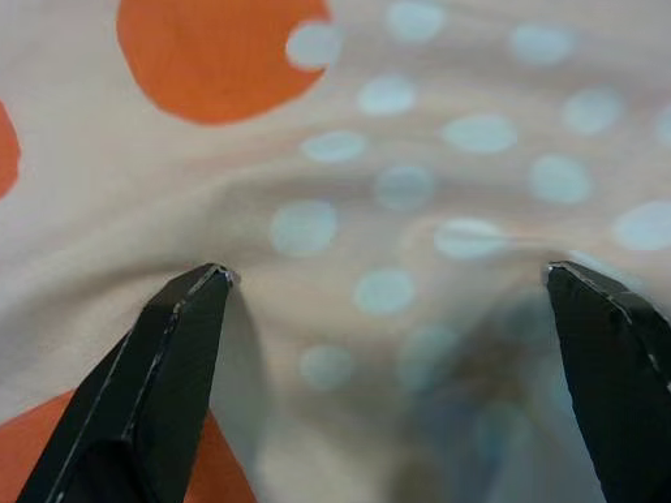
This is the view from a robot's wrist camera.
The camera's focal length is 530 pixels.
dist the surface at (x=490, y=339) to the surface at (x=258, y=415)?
I'd say 5.0 centimeters.

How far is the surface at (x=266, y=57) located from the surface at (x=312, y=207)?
Straight line: 3.5 centimeters.

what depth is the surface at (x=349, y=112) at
About 12.3 centimeters from the camera.

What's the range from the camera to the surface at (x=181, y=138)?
Roughly 12.6 centimeters from the viewpoint.

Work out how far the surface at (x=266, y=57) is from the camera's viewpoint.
It's 11.8 centimeters away.

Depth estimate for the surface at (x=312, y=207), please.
Its depth is about 11.8 centimeters.

